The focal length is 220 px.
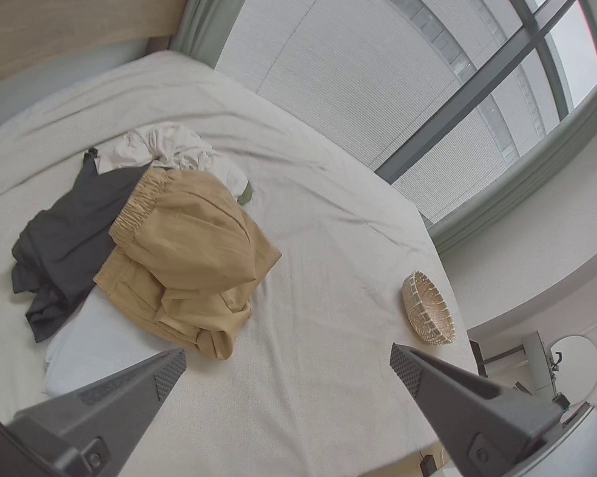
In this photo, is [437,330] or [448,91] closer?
[437,330]

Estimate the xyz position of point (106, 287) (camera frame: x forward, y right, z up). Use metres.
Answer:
(0.214, -0.241, -0.062)

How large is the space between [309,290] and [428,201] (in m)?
1.616

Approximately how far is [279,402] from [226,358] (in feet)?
0.408

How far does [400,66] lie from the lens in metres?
1.041

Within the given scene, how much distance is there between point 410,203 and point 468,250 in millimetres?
817

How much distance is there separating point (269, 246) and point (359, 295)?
1.060ft

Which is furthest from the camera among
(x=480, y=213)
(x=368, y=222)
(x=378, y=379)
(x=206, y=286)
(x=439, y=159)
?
(x=480, y=213)

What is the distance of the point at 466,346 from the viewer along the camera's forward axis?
0.862 metres

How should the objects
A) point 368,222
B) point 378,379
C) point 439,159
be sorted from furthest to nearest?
point 439,159, point 368,222, point 378,379

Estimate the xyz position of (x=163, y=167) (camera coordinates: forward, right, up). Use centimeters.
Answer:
(37.8, -26.5, 14.3)

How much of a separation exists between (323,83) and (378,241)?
3.206 ft

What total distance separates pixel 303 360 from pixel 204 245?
29.0 centimetres

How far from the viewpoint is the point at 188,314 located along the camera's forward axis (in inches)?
9.85

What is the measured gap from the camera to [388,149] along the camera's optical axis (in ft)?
4.807

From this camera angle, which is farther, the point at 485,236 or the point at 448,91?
the point at 485,236

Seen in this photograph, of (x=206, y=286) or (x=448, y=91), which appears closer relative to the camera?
(x=206, y=286)

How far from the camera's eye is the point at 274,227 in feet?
1.768

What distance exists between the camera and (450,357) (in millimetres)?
696

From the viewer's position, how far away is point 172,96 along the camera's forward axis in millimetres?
584

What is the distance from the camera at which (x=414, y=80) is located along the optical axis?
3.604 feet

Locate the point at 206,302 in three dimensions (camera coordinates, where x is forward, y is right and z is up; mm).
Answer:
(275, -124, -86)

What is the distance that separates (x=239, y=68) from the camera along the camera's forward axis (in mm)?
1029
